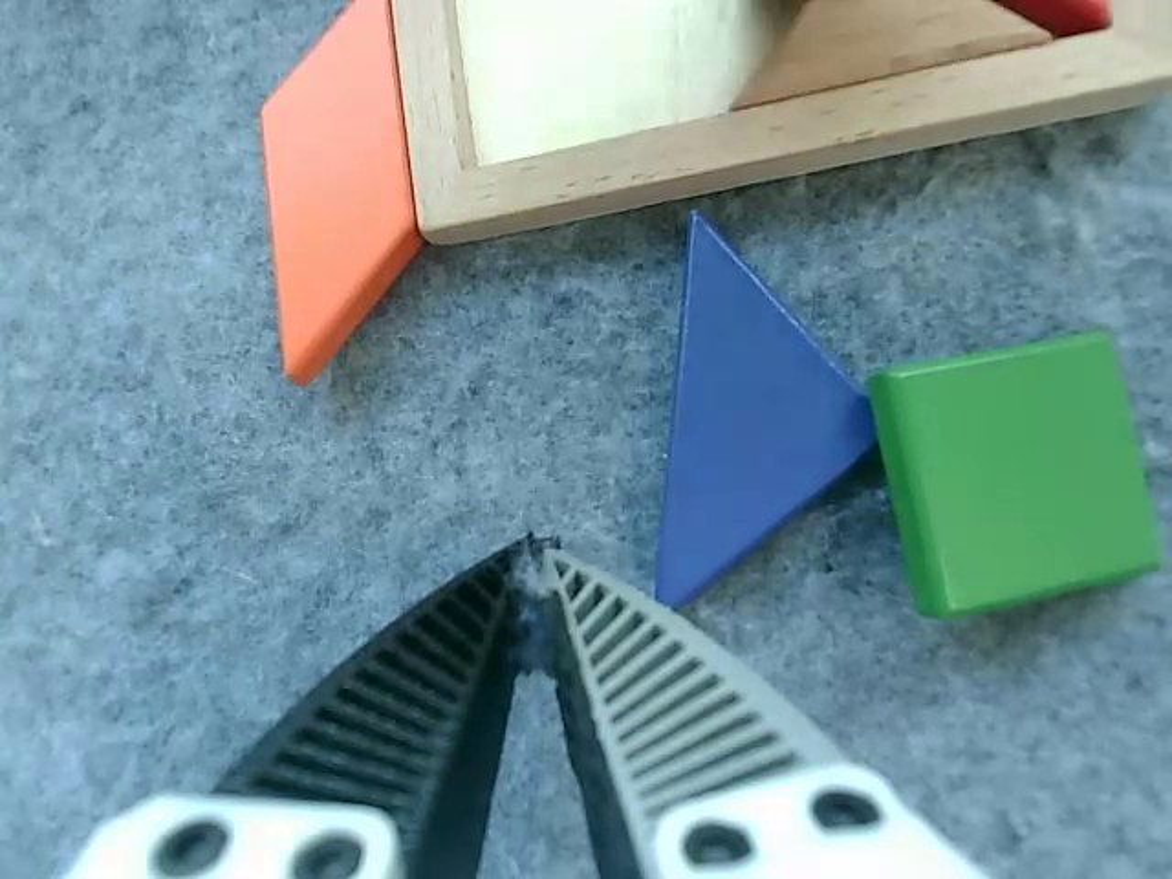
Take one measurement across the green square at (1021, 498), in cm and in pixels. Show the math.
Real span ≈ 3.4 cm
Opposite edges: (990, 351), (1043, 598)
Span in the image = √((1043 − 990)² + (598 − 351)²) = 253 px
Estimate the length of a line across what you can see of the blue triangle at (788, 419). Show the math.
Real span ≈ 2.9 cm
Opposite edges: (673, 408), (872, 427)
Span in the image = √((872 − 673)² + (427 − 408)²) = 200 px
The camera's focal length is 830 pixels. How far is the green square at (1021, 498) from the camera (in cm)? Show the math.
Distance = focal length × real span / span in the image = 830 × 3.4 / 253 = 11.2 cm
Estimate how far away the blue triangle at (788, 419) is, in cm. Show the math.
Distance = focal length × real span / span in the image = 830 × 2.9 / 200 = 12.0 cm
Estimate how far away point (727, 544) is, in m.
0.125
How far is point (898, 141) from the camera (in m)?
0.129
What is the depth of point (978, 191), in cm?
13.2
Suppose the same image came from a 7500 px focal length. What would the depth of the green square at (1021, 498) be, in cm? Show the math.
Distance = focal length × real span / span in the image = 7500 × 3.4 / 253 = 100.8 cm
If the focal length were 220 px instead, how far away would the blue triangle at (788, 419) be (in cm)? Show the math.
Distance = focal length × real span / span in the image = 220 × 2.9 / 200 = 3.2 cm
